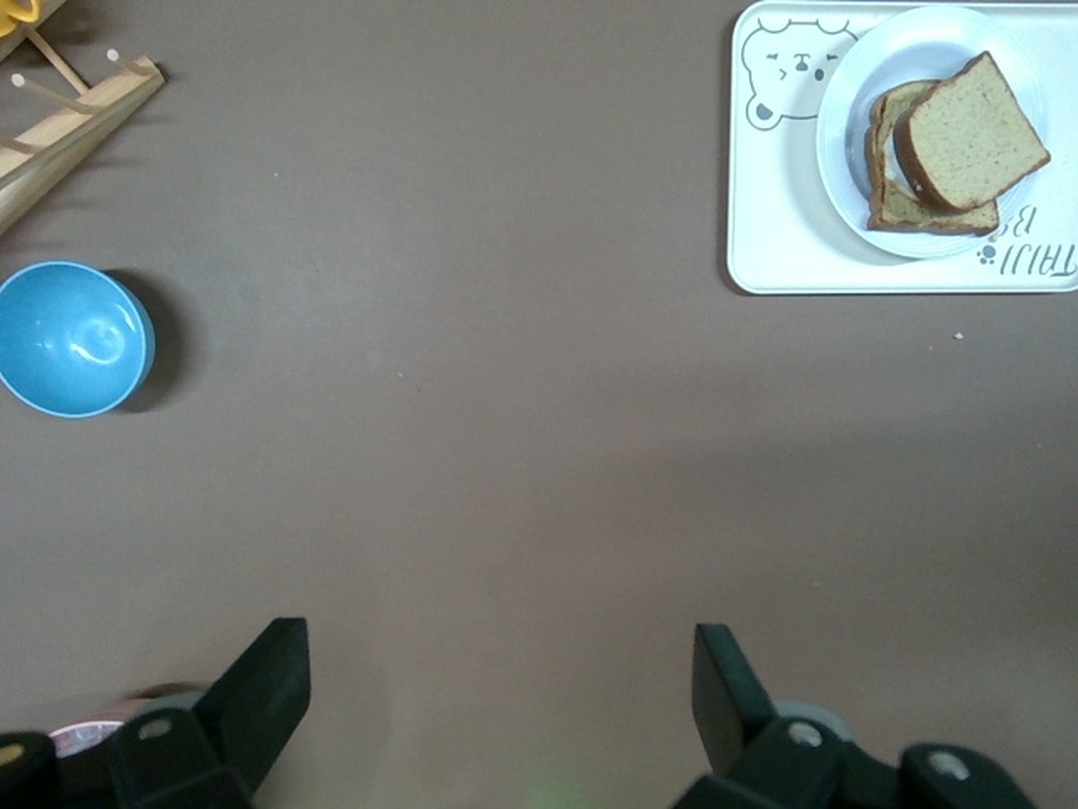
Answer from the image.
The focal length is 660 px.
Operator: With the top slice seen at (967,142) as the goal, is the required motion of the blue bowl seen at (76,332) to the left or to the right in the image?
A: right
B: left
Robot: A: right
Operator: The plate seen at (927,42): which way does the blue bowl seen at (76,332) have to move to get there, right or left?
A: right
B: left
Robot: A: right
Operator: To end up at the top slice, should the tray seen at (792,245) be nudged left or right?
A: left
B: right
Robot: B: right
